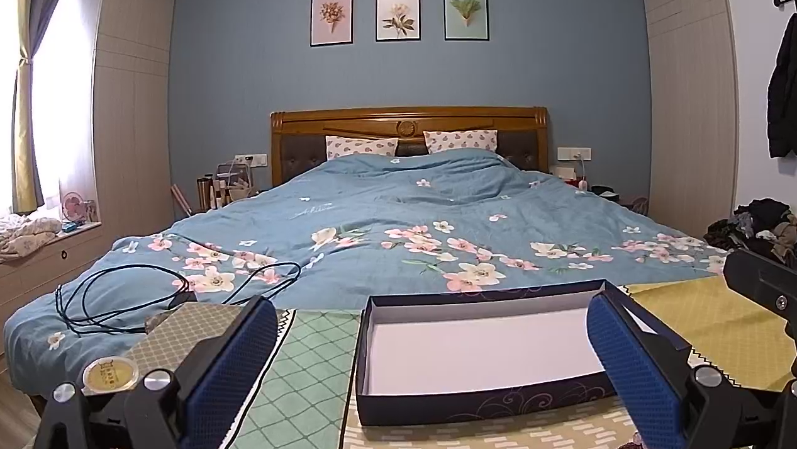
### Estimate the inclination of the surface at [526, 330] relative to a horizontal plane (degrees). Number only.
0

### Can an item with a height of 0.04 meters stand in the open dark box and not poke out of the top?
Nope.

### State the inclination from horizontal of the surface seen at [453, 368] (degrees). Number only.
0

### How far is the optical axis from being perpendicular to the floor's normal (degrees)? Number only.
14

